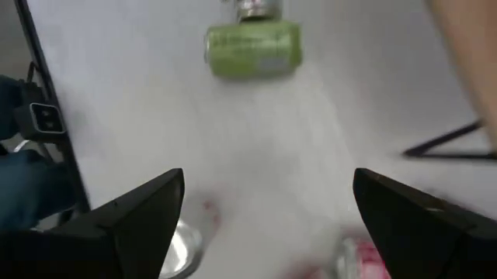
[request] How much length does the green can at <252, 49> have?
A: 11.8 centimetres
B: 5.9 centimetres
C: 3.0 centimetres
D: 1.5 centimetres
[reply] A
